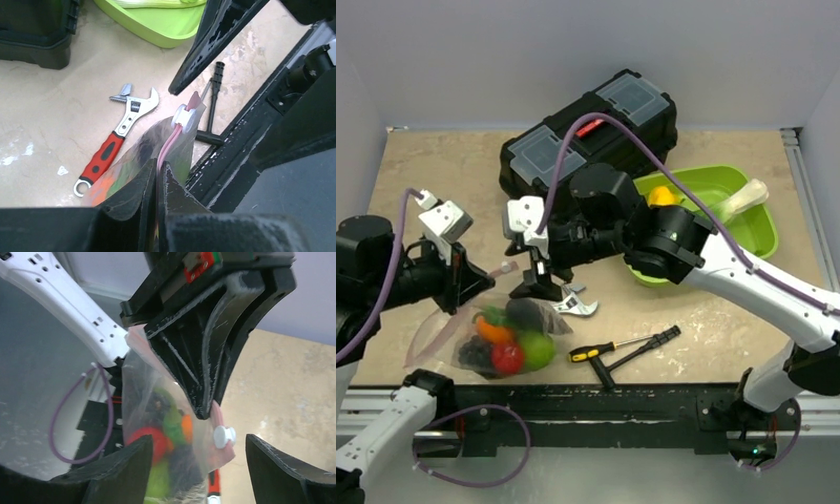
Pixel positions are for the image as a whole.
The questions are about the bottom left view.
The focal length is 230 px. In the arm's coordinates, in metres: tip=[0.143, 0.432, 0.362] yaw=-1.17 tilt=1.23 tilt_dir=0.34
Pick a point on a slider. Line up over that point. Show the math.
Slider: pixel (223, 436)
Going straight down, the gripper lands at: (168, 481)
Gap right in the image ~ 0.018 m
Gap up in the image ~ 0.002 m
Image right, in the arm's axes = (cos(yaw), sin(yaw)) = (cos(-1.17), sin(-1.17)) = (0.390, -0.921)
Image up, in the arm's axes = (-sin(yaw), cos(yaw)) = (0.921, 0.390)
Move = gap right * image right + gap up * image up = 0.018 * (0.390, -0.921) + 0.002 * (0.921, 0.390) = (0.009, -0.016) m
Target = tip + move = (0.143, 0.432) + (0.009, -0.016) = (0.152, 0.416) m
Length of the move = sqrt(0.009**2 + (-0.016)**2) = 0.018 m
Lined up before the move (within 0.02 m)? 0.018 < 0.02, so yes
